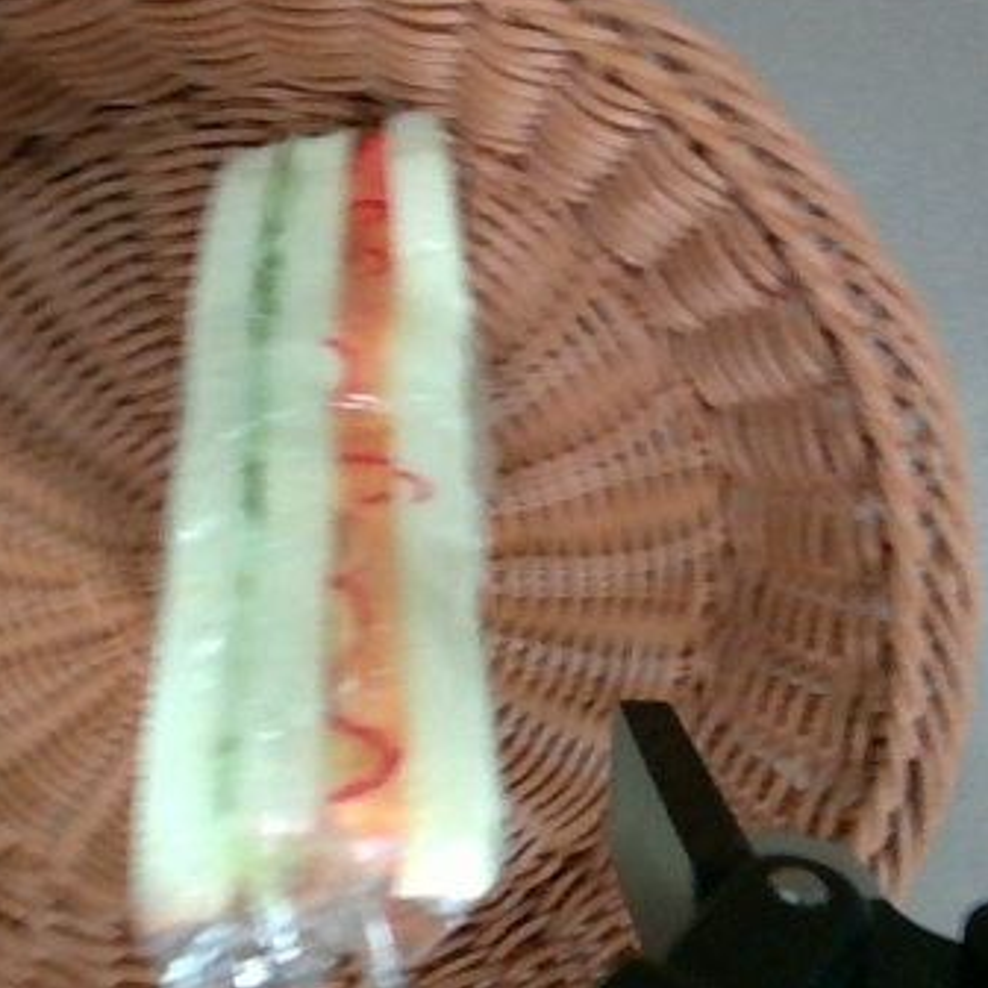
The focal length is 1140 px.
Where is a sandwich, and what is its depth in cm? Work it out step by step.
Position in the image: (319, 571)
Edges: (163, 580), (482, 561)
Apparent span = sqrt((482 - 163)^2 + (580 - 561)^2) = 320 px
Actual span: about 5.1 cm
Distance from the camera = focal length * actual span / apparent span = 1140 * 5.1 / 320 = 18.2 cm
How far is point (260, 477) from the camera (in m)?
0.186
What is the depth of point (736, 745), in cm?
25.8
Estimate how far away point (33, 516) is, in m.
0.273
